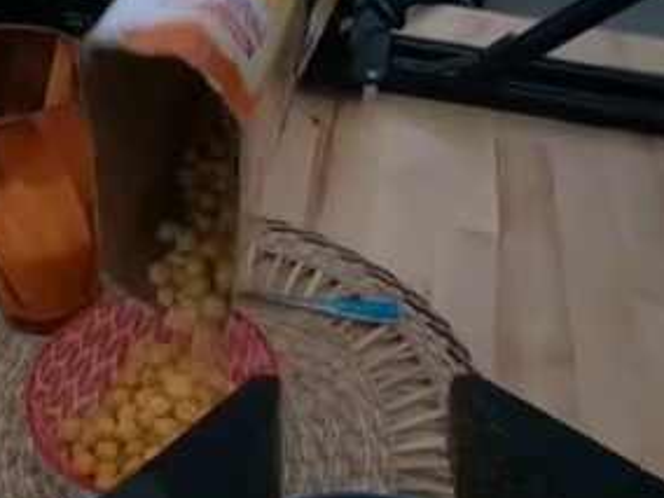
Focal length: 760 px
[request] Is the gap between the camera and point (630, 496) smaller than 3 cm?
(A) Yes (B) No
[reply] B
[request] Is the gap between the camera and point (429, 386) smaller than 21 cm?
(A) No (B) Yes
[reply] A
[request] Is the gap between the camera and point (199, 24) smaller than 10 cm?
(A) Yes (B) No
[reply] B
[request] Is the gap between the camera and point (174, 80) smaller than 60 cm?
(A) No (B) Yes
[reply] B
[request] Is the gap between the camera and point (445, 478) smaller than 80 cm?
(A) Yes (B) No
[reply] A
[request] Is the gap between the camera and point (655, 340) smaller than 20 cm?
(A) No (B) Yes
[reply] A
